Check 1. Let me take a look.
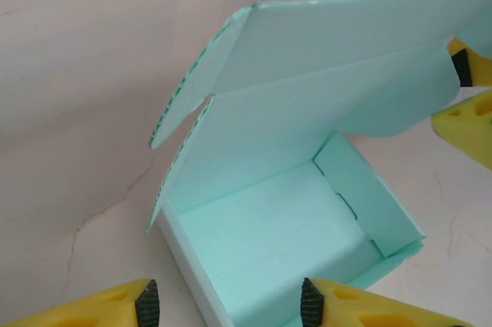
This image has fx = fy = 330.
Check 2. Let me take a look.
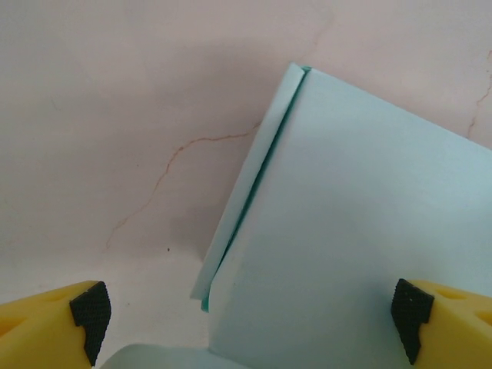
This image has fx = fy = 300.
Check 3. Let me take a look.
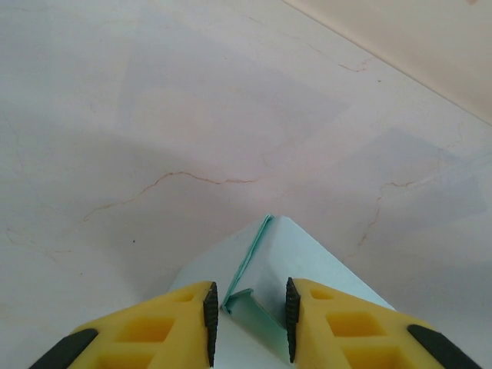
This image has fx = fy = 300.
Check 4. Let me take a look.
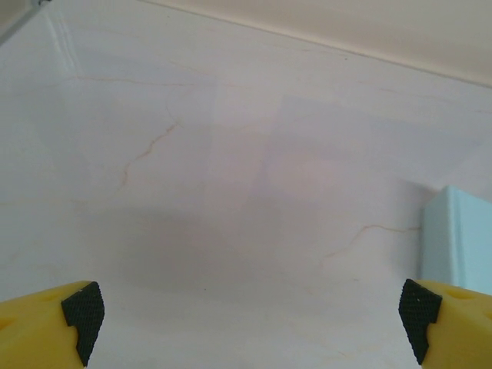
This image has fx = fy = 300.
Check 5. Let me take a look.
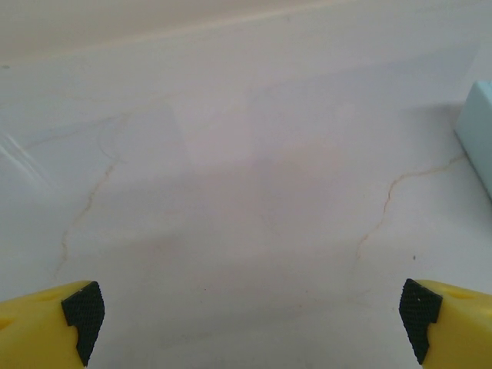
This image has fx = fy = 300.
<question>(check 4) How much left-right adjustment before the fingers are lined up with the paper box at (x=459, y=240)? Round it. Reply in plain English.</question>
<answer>The TCP must translate sideways to align with the paper box at (x=459, y=240), by 7 inches to the right.</answer>
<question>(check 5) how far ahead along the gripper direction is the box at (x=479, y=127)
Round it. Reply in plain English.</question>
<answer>The approach depth from the fingertips to the box at (x=479, y=127) is about 5 inches.</answer>
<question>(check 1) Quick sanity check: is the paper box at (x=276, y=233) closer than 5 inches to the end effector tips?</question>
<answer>no</answer>
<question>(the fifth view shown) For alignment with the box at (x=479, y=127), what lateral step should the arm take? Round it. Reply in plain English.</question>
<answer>The off-center distance of the box at (x=479, y=127) from the gripper centerline is 6 inches to the right.</answer>
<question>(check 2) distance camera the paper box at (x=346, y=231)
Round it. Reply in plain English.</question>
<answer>Seen from the camera, the paper box at (x=346, y=231) lies at a depth of 4 inches.</answer>
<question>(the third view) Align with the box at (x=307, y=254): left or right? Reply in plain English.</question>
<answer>Measured against the claw, the box at (x=307, y=254) lies right.</answer>
